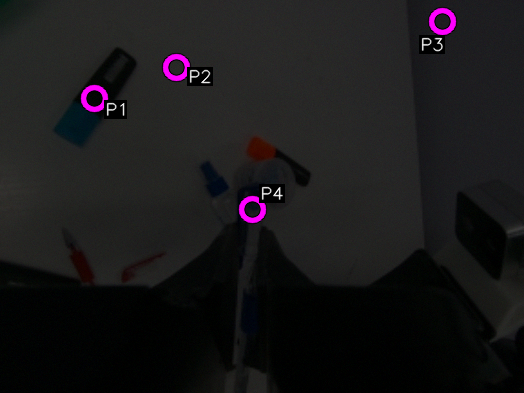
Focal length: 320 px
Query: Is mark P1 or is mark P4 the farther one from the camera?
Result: mark P1
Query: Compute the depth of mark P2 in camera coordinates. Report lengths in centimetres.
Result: roughly 35.9 centimeters
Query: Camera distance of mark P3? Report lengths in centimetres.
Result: roughly 63.0 centimeters
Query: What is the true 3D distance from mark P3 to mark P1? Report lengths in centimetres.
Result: roughly 66.5 centimeters
